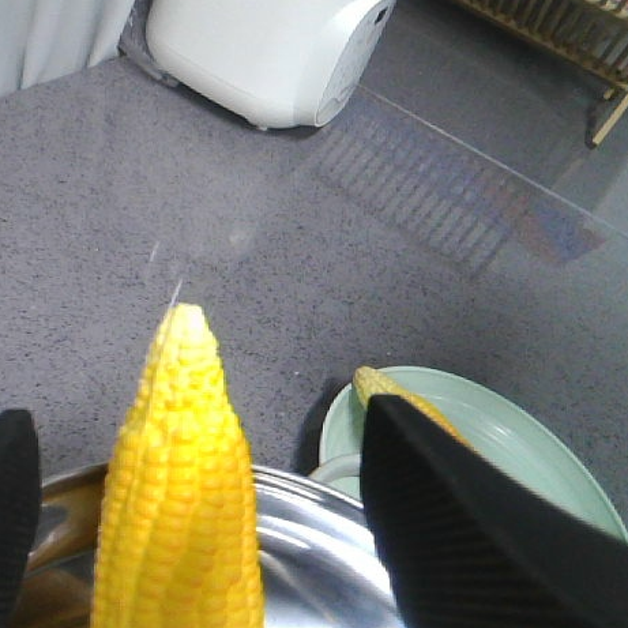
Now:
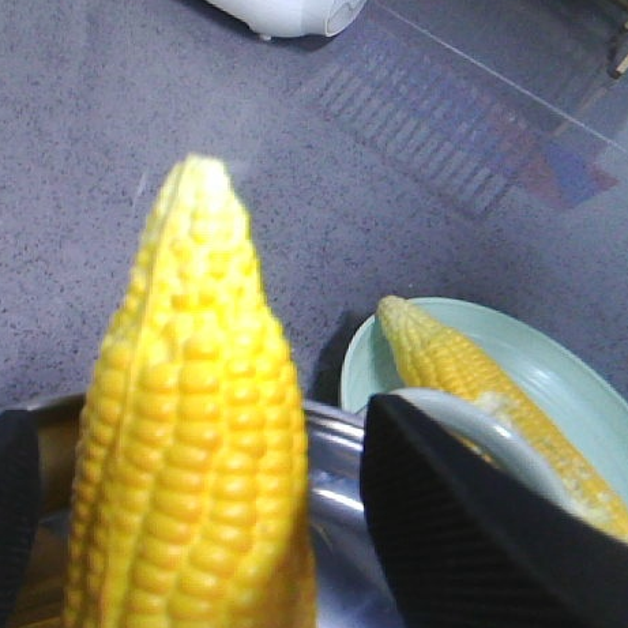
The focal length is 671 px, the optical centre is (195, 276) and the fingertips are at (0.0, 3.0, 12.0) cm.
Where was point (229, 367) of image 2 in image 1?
[201, 448]
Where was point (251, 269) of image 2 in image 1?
[217, 381]
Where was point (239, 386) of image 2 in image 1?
[207, 461]
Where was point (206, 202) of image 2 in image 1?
[189, 337]
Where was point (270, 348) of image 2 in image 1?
[229, 434]
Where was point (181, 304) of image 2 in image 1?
[171, 406]
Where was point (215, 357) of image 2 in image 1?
[192, 442]
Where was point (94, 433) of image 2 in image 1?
[114, 493]
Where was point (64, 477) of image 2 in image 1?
[87, 523]
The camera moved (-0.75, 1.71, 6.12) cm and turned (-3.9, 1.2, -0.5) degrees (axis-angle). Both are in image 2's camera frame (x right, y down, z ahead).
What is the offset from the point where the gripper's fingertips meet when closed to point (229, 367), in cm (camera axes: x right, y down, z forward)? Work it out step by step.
Same point in image 1: (201, 448)
Lens distortion: small
Corrected for the turn = (201, 448) rotated by (3.9, -1.2, 0.5) degrees = (186, 400)
Parallax in x = 186 - 229 = -43 px
Pixels from centre = 186 - 195 = -9 px
Depth = (focal length · move right - pixels from centre · move ahead) / parallax = (671 · (-0.75) - (-9) · 6.12) / (-43) = (-503.25 - (-55.08)) / (-43) = -448.17 / (-43) = 10.4 cm
Right of the camera = (x - centre x) · depth / focal length = (229 - 195) · 10.4 / 671 = 0.5 cm
Down from the camera = (y - centre y) · depth / focal length = (367 - 276) · 10.4 / 671 = 1.4 cm
Offset = (right, down, depth) - fingertips = (0.5, 1.4, 10.4) - (0.0, 3.0, 12.0) = (0.5, -1.6, -1.6) cm
Would closing now pinch that exact spot? no
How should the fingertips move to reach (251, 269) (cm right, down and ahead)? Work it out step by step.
Same point in image 1: (217, 381)
Lens distortion: small
Corrected for the turn = (217, 381) rotated by (3.9, -1.2, 0.5) degrees = (202, 335)
Parallax in y = 335 - 269 = 66 px
Pixels from centre = 335 - 276 = 59 px
Depth = (focal length · move down - pixels from centre · move ahead) / parallax = (671 · 1.71 - 59 · 6.12) / 66 = (1147.41 - 361.08) / 66 = 786.33 / 66 = 11.9 cm
Right of the camera = (x - centre x) · depth / focal length = (251 - 195) · 11.9 / 671 = 1.0 cm
Down from the camera = (y - centre y) · depth / focal length = (269 - 276) · 11.9 / 671 = -0.1 cm
Offset = (right, down, depth) - fingertips = (1.0, -0.1, 11.9) - (0.0, 3.0, 12.0) = (1.0, -3.1, -0.1) cm
Would closing now pinch that exact spot? no
